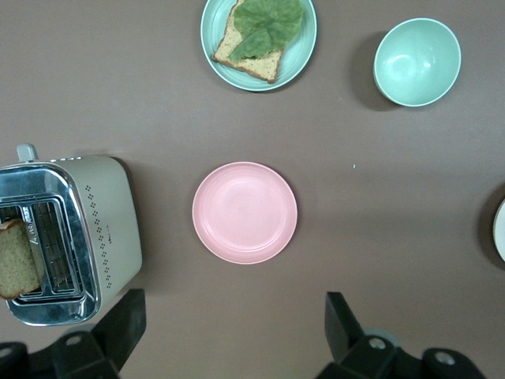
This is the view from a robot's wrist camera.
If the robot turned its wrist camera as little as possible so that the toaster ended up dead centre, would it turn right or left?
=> Left
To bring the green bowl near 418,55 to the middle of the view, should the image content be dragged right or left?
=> Left
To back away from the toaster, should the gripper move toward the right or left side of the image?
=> Right
